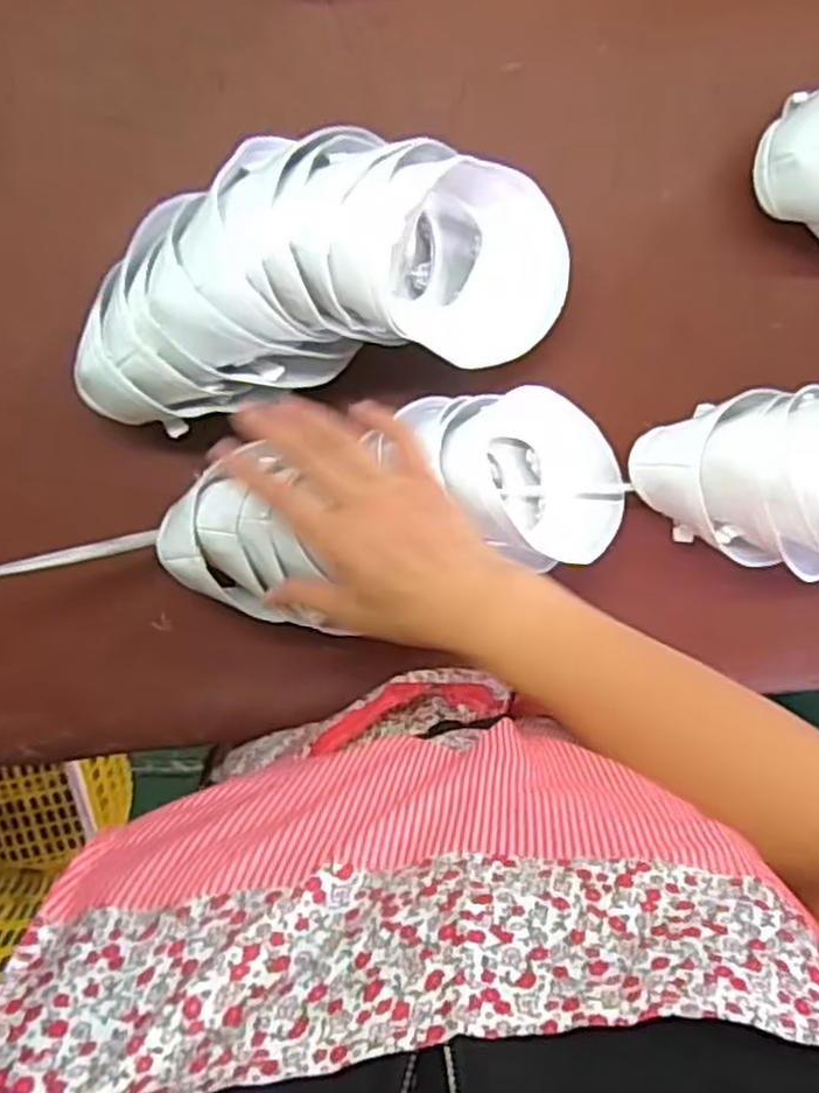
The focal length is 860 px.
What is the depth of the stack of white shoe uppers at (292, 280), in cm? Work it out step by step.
Endpoints: (74, 355), (568, 246)
Physical span ≈ 31.8 cm
Span in the image = √((568 − 74)² + (355 − 246)²) = 506 px
Depth = focal length × physical span / span in the image = 860 × 31.8 / 506 = 54.0 cm
